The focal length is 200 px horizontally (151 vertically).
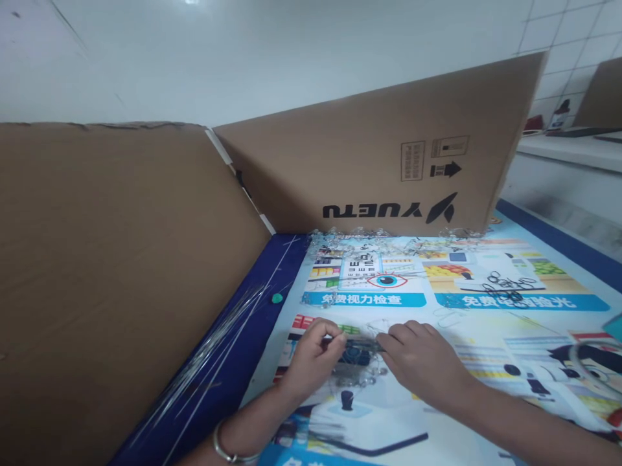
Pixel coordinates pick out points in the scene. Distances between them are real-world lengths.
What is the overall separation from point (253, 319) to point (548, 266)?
2.071ft

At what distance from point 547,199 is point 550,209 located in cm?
4.5

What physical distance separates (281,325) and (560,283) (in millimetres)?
535

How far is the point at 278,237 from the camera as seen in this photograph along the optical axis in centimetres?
77.1

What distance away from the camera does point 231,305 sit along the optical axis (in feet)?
1.625

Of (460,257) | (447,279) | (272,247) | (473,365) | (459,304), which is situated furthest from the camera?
(272,247)

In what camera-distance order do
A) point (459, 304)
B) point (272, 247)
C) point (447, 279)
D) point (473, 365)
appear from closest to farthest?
point (473, 365)
point (459, 304)
point (447, 279)
point (272, 247)

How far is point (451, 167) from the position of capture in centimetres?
41.5

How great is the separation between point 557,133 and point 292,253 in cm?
111.7

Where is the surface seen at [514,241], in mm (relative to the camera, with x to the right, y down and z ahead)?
(516, 27, 474)

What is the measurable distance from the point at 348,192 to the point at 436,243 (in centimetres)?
28.8

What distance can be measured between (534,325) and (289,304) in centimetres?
42.4

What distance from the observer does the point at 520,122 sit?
1.052ft

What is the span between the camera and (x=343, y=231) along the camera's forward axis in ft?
2.146

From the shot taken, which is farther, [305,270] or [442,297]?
[305,270]

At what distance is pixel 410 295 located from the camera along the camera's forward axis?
39.8 cm

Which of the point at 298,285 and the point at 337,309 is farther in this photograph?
the point at 298,285

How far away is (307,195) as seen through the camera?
1.979 feet

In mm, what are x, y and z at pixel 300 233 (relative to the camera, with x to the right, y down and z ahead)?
(-37, 2, 760)

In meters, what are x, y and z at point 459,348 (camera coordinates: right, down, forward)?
(0.224, 0.233, 0.294)

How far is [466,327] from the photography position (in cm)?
31.7

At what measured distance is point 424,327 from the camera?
27.3 centimetres

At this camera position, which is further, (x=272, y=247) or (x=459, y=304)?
(x=272, y=247)
